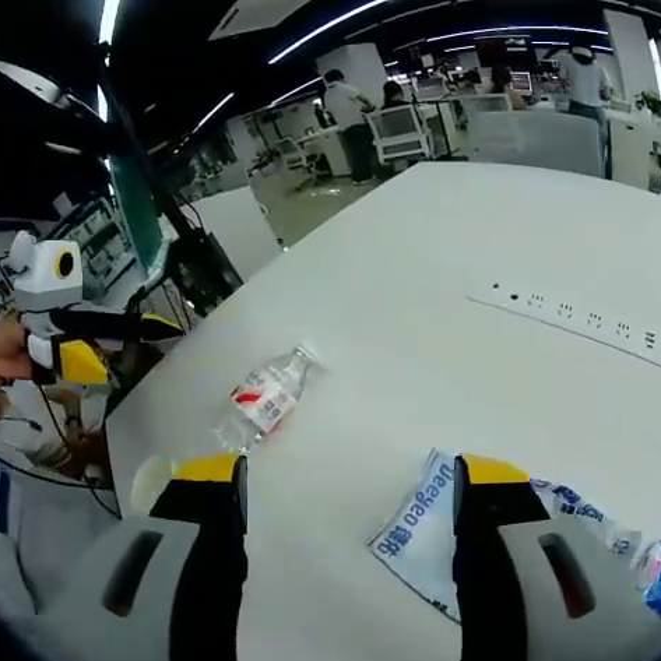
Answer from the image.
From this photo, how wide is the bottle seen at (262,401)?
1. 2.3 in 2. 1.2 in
1
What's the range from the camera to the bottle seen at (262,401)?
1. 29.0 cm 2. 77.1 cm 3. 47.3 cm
1
